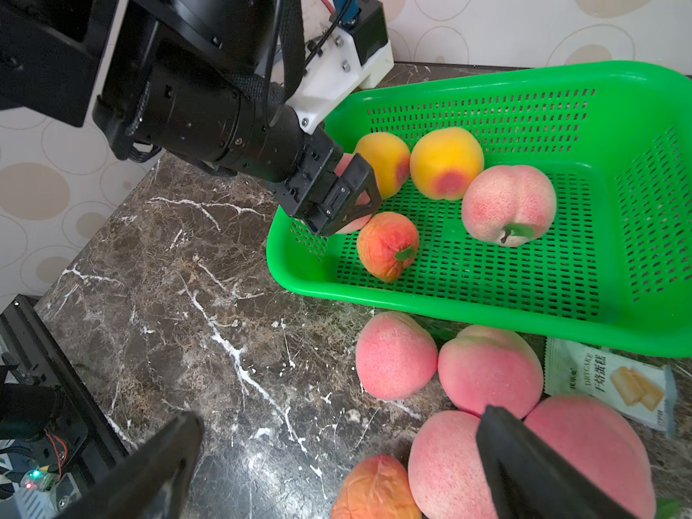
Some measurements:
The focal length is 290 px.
Along the gripper's forward direction, how far do the fingertips have left to the snack packet located at column 636, row 386? Roughly is fine.
=> 0.11 meters
Looking at this frame, how far are the fingertips from the orange-red peach located at column 388, row 236? Roughly is fine.
=> 0.23 meters
What is the depth gap between the gripper fingertips and the green basket located at column 639, row 276, along the approach direction only? Roughly is fine.
=> 0.16 meters
Does the snack packet located at column 636, row 386 lie on the left-hand or right-hand side of the gripper?
=> Right
How far is the green basket located at column 639, row 276 displaced sideways from the gripper fingers? Roughly is fine.
=> Right by 0.26 meters
